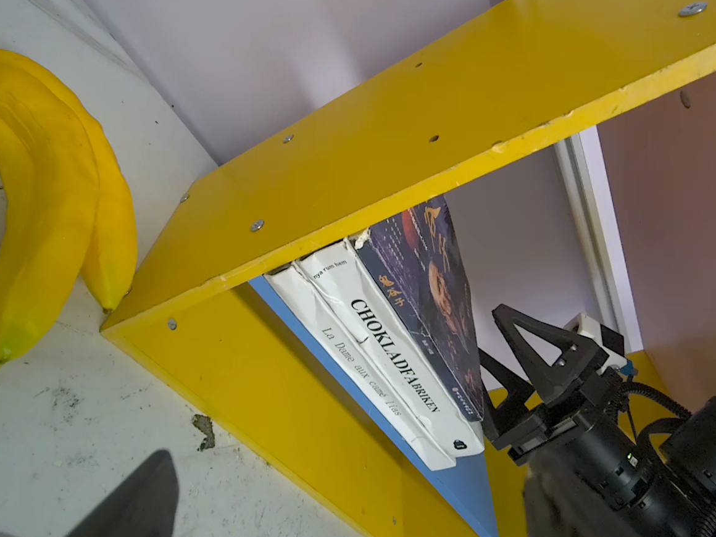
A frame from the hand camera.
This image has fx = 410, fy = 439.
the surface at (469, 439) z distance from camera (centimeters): 37.5
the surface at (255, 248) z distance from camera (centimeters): 27.0
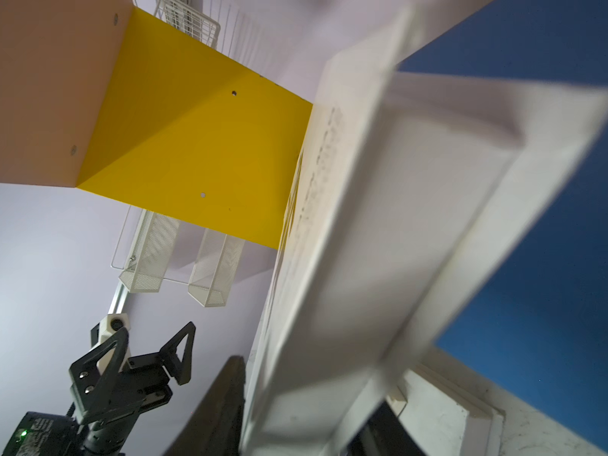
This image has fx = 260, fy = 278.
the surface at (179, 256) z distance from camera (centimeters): 72.3
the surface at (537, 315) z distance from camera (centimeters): 10.8
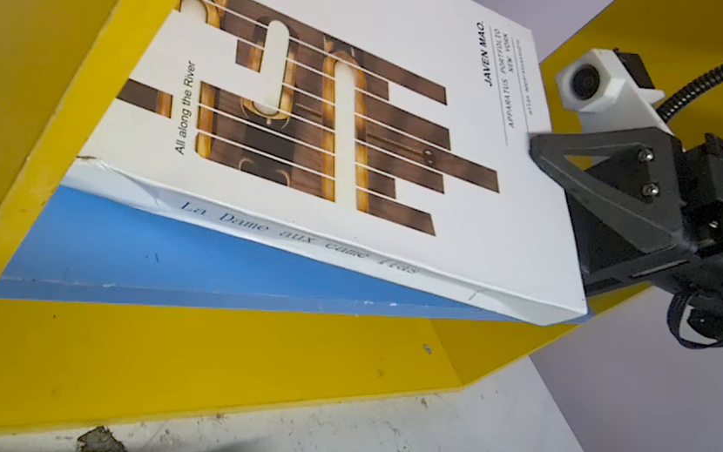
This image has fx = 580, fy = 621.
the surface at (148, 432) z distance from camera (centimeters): 33.9
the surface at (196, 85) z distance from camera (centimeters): 20.5
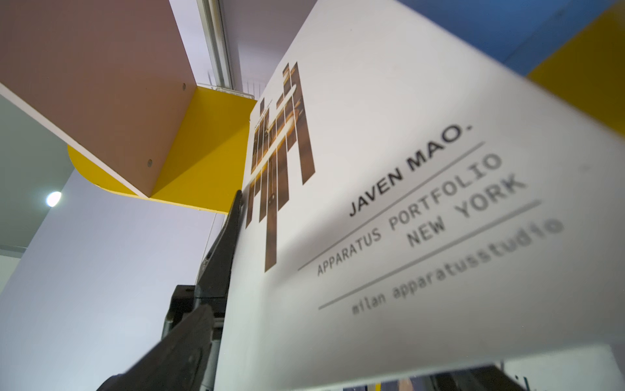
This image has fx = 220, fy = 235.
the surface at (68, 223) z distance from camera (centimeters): 67.5
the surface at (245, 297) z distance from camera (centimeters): 12.3
